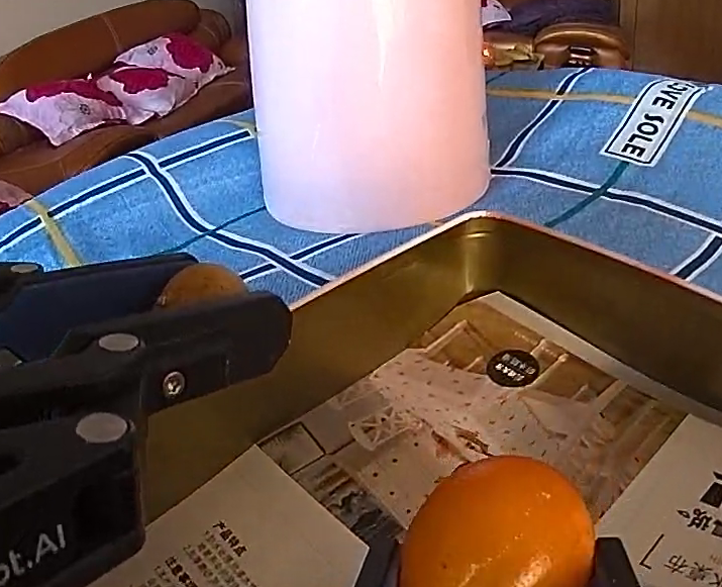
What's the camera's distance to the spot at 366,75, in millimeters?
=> about 294 millimeters
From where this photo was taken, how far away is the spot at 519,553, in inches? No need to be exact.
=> about 4 inches
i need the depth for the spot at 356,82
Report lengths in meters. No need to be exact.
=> about 0.30 meters
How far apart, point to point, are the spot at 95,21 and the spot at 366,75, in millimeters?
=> about 2939 millimeters
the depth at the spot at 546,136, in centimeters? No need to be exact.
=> about 38 centimeters
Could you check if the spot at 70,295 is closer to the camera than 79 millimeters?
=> no
